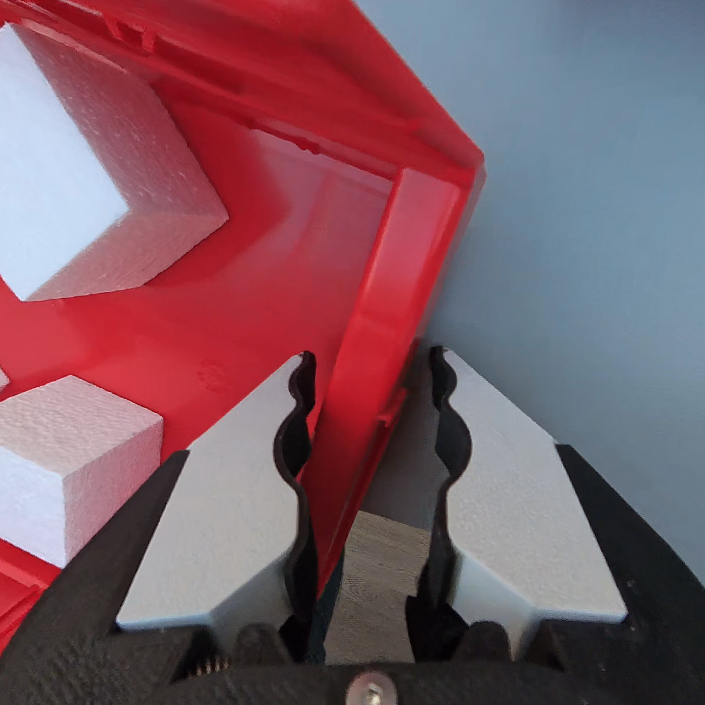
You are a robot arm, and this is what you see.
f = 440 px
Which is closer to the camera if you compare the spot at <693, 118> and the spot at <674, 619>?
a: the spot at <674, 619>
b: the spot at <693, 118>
a
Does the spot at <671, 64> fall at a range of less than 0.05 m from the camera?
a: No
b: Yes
a
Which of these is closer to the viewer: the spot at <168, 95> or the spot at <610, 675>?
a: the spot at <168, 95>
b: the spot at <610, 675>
b
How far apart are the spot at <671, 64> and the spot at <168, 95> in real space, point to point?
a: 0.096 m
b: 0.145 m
b
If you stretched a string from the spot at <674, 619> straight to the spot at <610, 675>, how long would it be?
0.014 m
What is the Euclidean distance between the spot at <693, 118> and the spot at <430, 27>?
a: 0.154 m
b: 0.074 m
b
